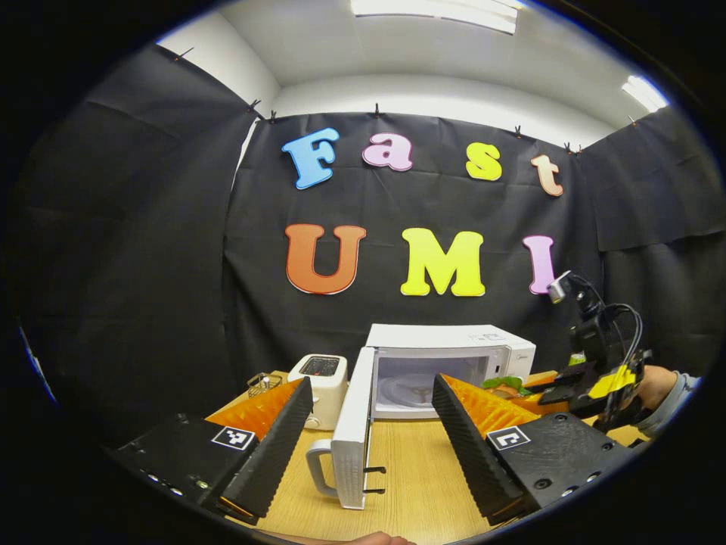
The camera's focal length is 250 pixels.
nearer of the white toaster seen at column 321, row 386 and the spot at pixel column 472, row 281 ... white toaster seen at column 321, row 386
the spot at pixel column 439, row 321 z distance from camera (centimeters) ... 85.7
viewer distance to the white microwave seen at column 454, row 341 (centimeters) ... 51.3
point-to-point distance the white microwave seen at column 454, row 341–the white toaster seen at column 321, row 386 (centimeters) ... 31.8
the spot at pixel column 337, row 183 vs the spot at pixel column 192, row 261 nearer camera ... spot at pixel column 192, row 261
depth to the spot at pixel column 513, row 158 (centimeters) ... 89.6
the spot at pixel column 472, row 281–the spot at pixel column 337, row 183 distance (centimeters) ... 70.1
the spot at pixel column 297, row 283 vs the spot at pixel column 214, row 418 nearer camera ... spot at pixel column 214, row 418
